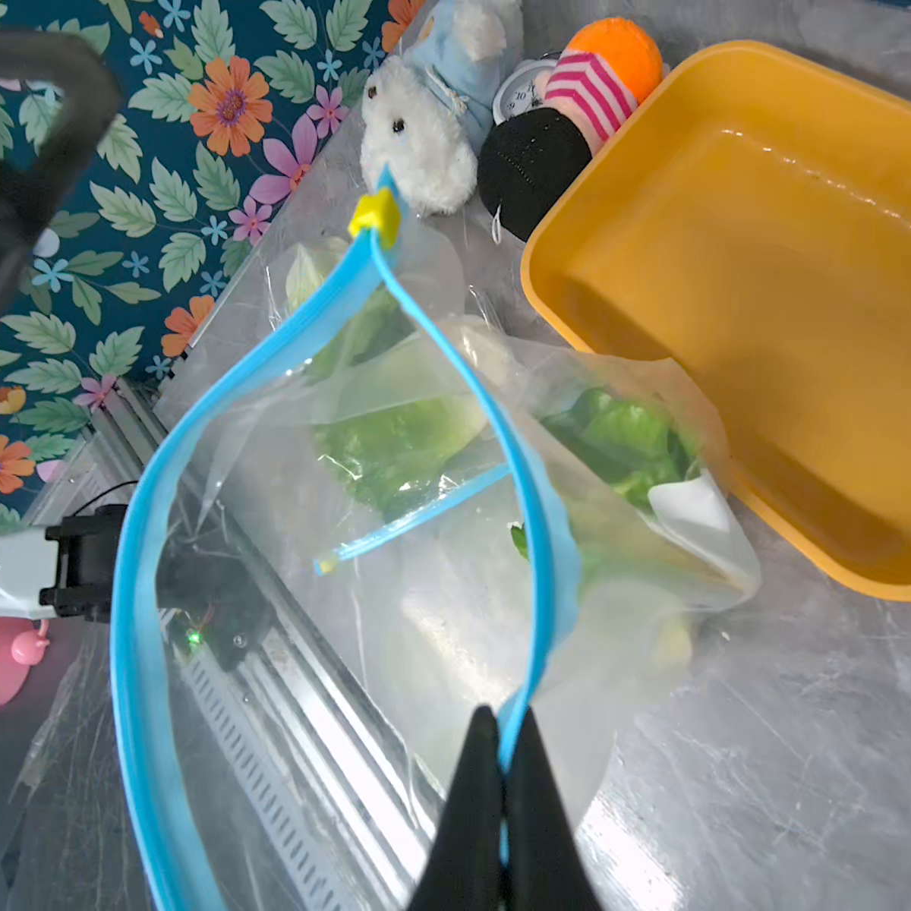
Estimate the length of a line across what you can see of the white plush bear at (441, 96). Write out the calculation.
Actual size: about 11.7 cm
Opposite edges: (374, 73), (491, 114)
Size in pixels = sqrt((491 - 374)^2 + (114 - 73)^2) = 124 px
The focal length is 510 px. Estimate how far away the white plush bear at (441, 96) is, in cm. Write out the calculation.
Depth = focal length * actual size / size in pixels = 510 * 11.7 / 124 = 48.1 cm
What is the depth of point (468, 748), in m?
0.082
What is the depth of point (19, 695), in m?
0.620
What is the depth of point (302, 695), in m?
0.471
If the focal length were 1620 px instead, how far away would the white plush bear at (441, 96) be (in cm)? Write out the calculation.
Depth = focal length * actual size / size in pixels = 1620 * 11.7 / 124 = 152.9 cm
